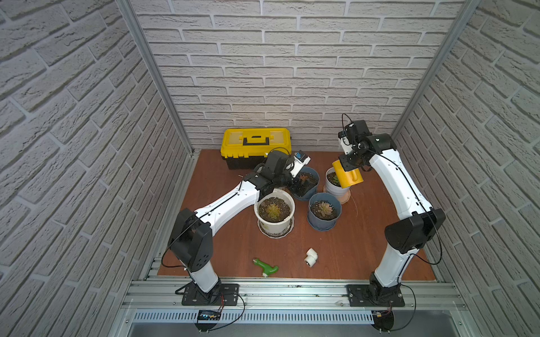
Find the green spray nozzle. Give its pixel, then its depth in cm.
(268, 270), 80.2 cm
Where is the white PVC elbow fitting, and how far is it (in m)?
(312, 256), 0.820 m
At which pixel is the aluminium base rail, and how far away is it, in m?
(253, 295), 0.770 m
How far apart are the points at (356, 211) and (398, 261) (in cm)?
43.5
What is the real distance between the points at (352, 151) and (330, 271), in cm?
49.3
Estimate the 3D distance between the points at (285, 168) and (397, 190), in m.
0.318
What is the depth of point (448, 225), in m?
0.806
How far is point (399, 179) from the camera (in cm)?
50.9
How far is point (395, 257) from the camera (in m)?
0.558
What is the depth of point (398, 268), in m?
0.579
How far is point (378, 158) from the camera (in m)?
0.537
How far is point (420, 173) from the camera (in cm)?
95.1
